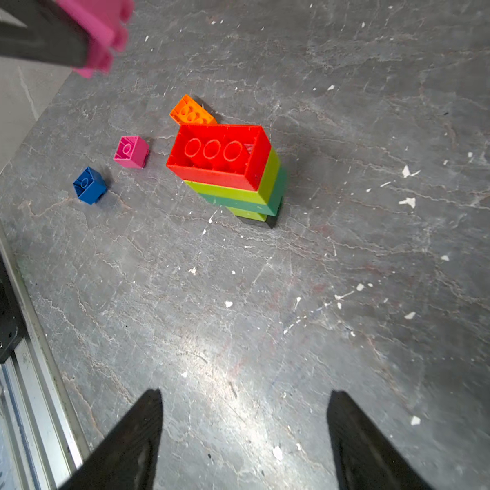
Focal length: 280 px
### Give the lateral move that would center the gripper on the pink block at column 133, row 148.
left: 0.144 m

### The pink block at column 133, row 148 — how far ahead of the fingertips along the approach axis?
0.285 m

